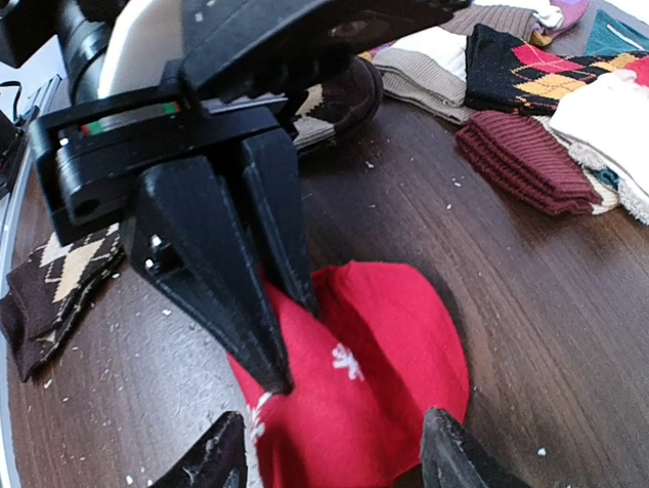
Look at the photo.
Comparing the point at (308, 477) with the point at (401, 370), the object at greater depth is the point at (401, 370).
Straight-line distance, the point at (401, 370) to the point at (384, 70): 7.3 inches.
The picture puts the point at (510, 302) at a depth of 5.2 inches.
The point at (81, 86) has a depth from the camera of 3.8 inches.
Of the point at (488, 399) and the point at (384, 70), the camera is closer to the point at (488, 399).
